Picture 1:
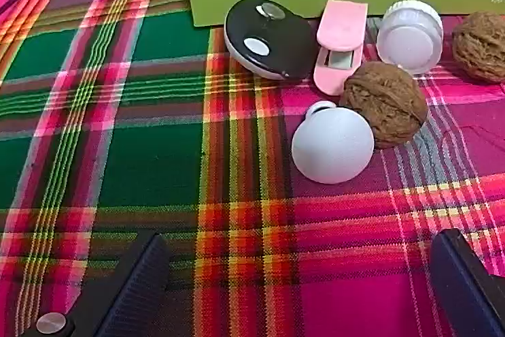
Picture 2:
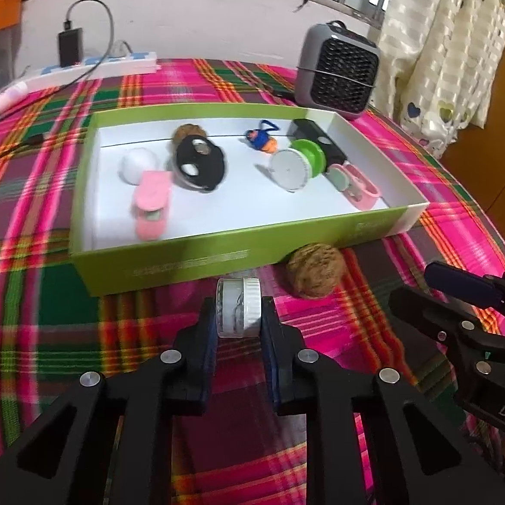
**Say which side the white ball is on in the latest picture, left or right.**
left

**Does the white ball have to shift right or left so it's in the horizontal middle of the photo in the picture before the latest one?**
left

